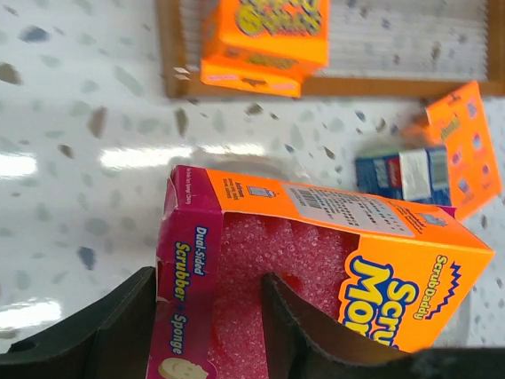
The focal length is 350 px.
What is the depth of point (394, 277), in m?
0.140
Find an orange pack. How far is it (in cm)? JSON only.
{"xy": [263, 44], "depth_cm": 27.8}
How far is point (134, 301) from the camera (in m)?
0.106
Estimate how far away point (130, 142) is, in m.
0.306
